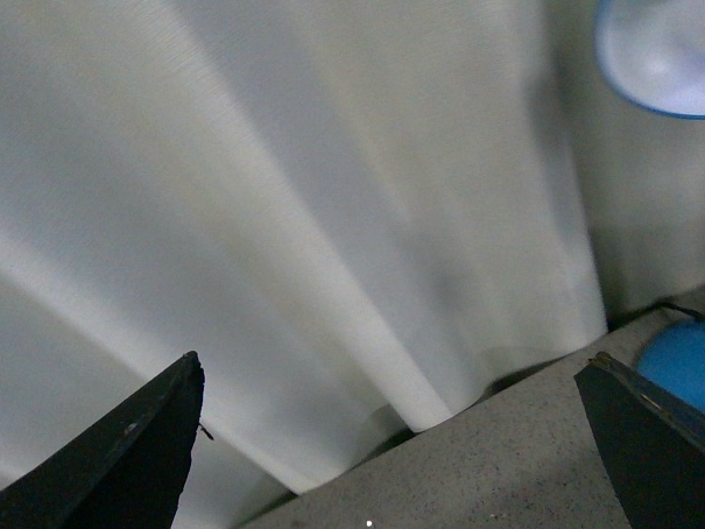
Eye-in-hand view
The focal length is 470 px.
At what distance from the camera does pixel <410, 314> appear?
About 37.5 centimeters
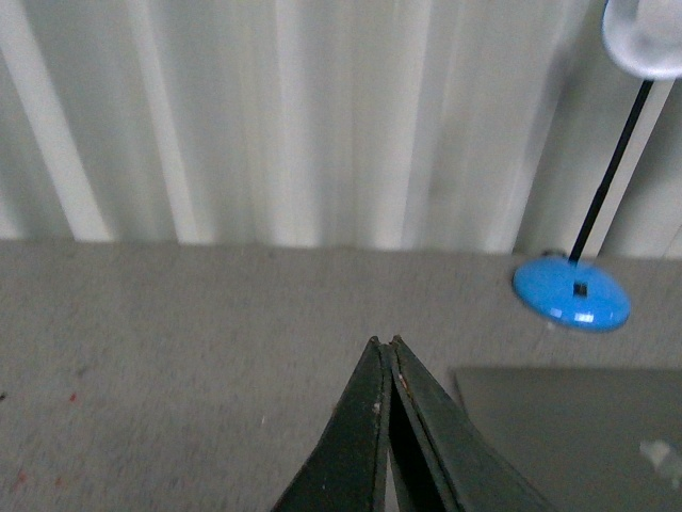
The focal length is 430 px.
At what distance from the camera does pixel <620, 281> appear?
About 58.4 centimeters
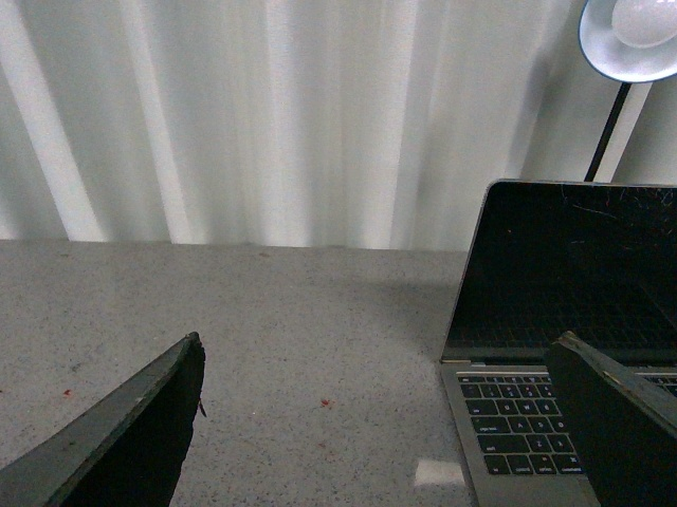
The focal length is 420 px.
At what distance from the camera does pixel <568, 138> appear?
About 56.3 centimeters
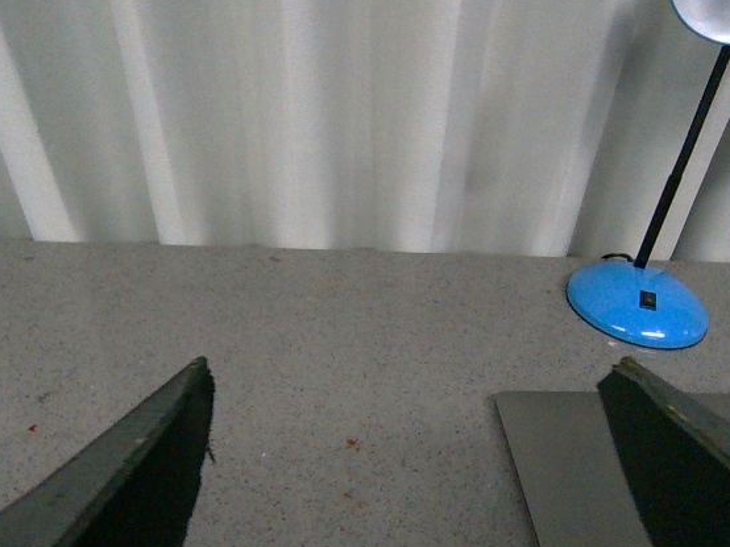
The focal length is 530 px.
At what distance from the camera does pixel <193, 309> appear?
About 52.6 centimeters
